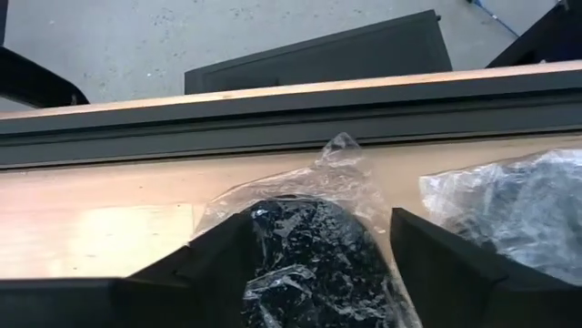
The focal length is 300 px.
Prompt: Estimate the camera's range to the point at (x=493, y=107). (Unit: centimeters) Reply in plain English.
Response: The distance between the lens and the point at (x=493, y=107) is 11.1 cm.

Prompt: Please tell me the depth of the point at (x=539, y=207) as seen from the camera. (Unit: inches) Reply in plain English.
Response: Along the camera's viewing axis, the point at (x=539, y=207) is 4.5 in out.

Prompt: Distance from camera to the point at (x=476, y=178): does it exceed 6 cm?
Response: yep

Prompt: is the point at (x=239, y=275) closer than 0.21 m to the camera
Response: yep

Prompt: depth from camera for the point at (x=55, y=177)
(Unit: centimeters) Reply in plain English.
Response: Along the camera's viewing axis, the point at (x=55, y=177) is 14.7 cm out.

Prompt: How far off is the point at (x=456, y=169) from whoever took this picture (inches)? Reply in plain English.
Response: The camera is separated from the point at (x=456, y=169) by 4.7 in.

